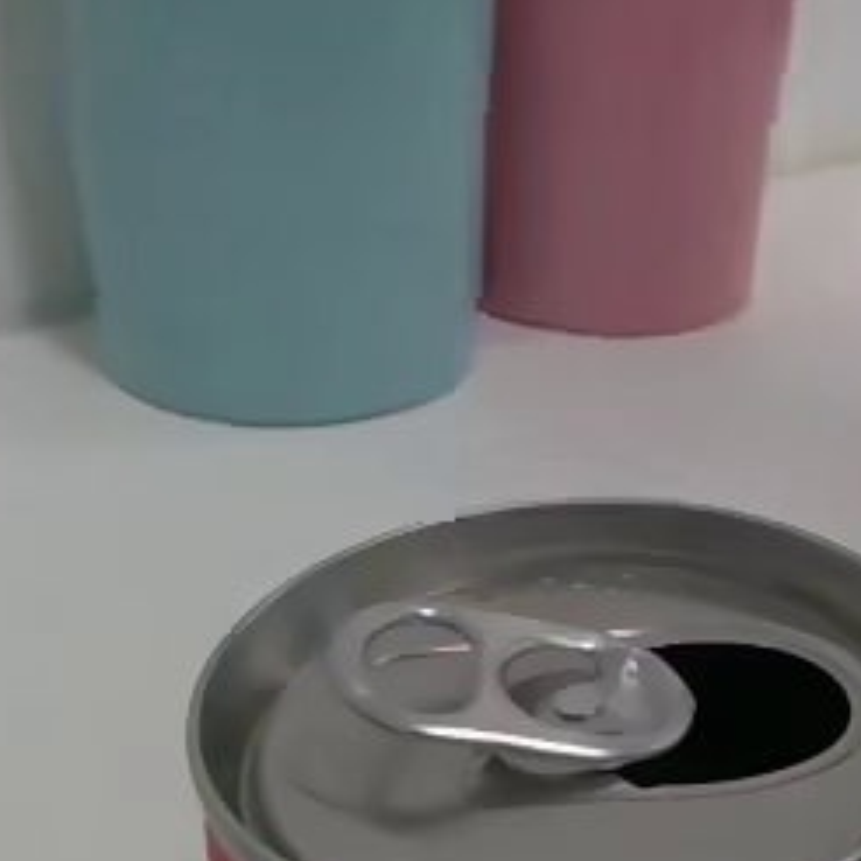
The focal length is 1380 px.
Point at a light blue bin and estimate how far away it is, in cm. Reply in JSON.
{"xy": [281, 19], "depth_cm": 44.5}
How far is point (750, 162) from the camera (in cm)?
61.3
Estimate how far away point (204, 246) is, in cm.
48.3
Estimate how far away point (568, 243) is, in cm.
59.7
